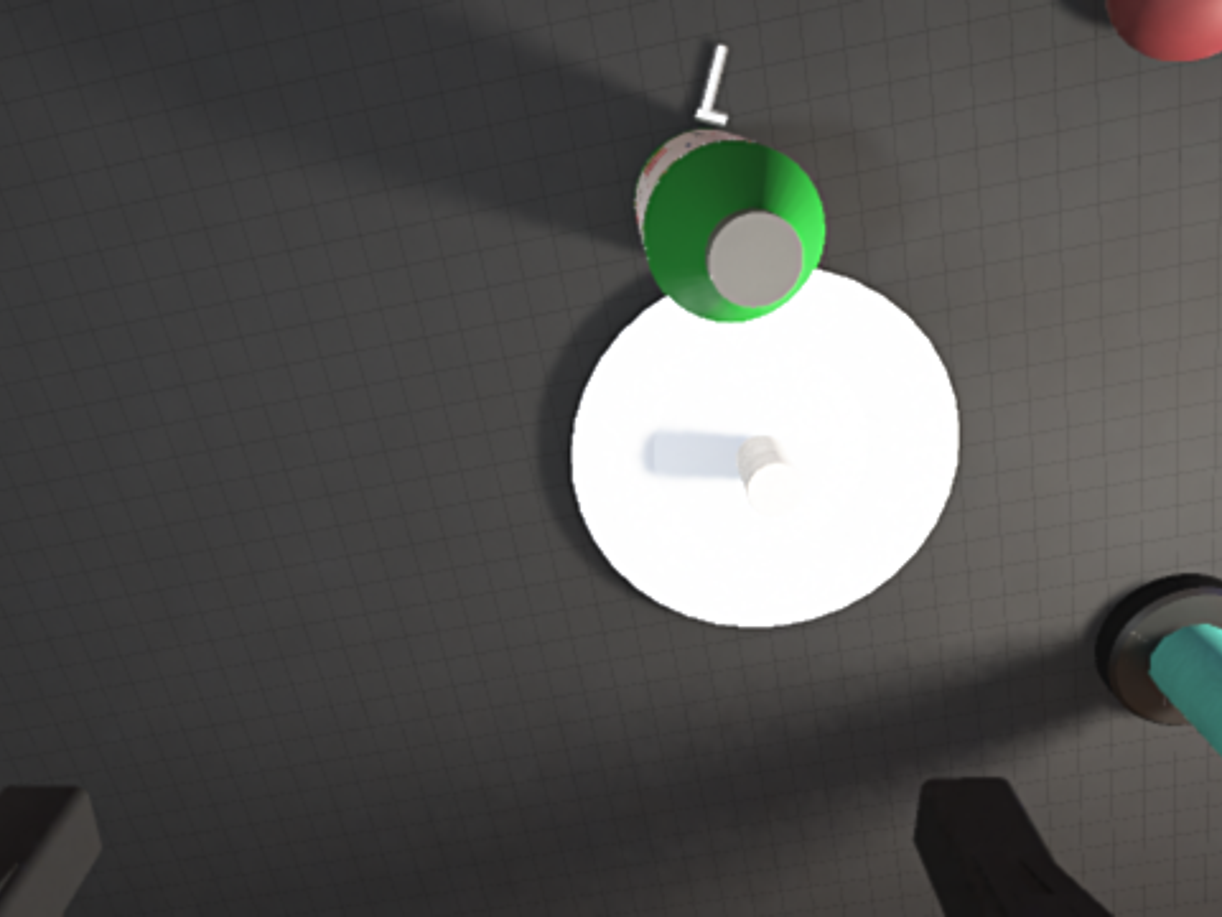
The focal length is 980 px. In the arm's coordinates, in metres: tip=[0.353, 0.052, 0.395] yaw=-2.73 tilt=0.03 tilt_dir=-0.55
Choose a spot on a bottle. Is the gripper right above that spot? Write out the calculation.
Bottle: at (739, 243)
Going straight down, the gripper lands at: (583, 253)
Gap right in the picture ~ 0.054 m
Gap up in the picture ~ 0.032 m
Picture right, in the arm's axes = (cos(yaw), sin(yaw)) = (cos(-2.73), sin(-2.73)) = (-0.916, -0.400)
Picture up, in the arm's axes = (-sin(yaw), cos(yaw)) = (0.400, -0.916)
Move = gap right * picture right + gap up * picture up = 0.054 * (-0.916, -0.400) + 0.032 * (0.400, -0.916) = (-0.037, -0.051) m
New position = tip + move = (0.353, 0.052) + (-0.037, -0.051) = (0.316, 0.001) m
Length of the move = sqrt((-0.037)**2 + (-0.051)**2) = 0.063 m
Lined up (within 0.02 m)? 0.063 >= 0.02, so no
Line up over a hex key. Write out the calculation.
Hex key: at (711, 90)
Going straight down, the gripper lands at: (583, 253)
Gap right in the picture ~ 0.062 m
Gap up in the picture ~ 0.077 m
Picture right, in the arm's axes = (cos(yaw), sin(yaw)) = (cos(-2.73), sin(-2.73)) = (-0.916, -0.400)
Picture up, in the arm's axes = (-sin(yaw), cos(yaw)) = (0.400, -0.916)
Move = gap right * picture right + gap up * picture up = 0.062 * (-0.916, -0.400) + 0.077 * (0.400, -0.916) = (-0.026, -0.095) m
New position = tip + move = (0.353, 0.052) + (-0.026, -0.095) = (0.327, -0.043) m
Length of the move = sqrt((-0.026)**2 + (-0.095)**2) = 0.098 m
Already lined up (within 0.02 m)? 0.098 >= 0.02, so no
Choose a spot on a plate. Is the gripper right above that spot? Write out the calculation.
Plate: at (790, 388)
Going straight down, the gripper lands at: (583, 253)
Gap right in the picture ~ 0.108 m
Gap up in the picture ~ -0.070 m
Picture right, in the arm's axes = (cos(yaw), sin(yaw)) = (cos(-2.73), sin(-2.73)) = (-0.916, -0.400)
Picture up, in the arm's axes = (-sin(yaw), cos(yaw)) = (0.400, -0.916)
Move = gap right * picture right + gap up * picture up = 0.108 * (-0.916, -0.400) + (-0.070) * (0.400, -0.916) = (-0.127, 0.021) m
New position = tip + move = (0.353, 0.052) + (-0.127, 0.021) = (0.226, 0.073) m
Length of the move = sqrt((-0.127)**2 + 0.021**2) = 0.129 m
Lined up (within 0.02 m)? 0.129 >= 0.02, so no
